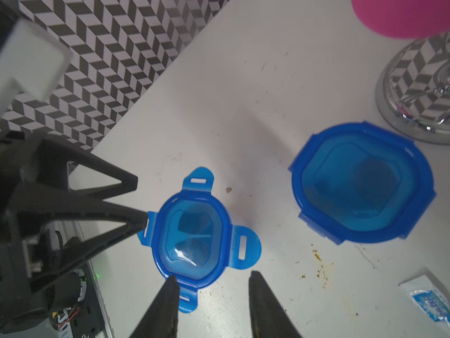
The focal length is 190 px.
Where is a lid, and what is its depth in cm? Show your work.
Position in the image: (363, 178)
Endpoints: (353, 123), (371, 242)
Apparent span = sqrt((371 - 353)^2 + (242 - 123)^2) = 120 px
Physical span: about 8.3 cm
Distance from the camera = focal length * physical span / apparent span = 190 * 8.3 / 120 = 13.1 cm
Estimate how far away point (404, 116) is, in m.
0.244
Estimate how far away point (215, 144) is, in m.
0.355
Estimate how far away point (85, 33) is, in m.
0.357
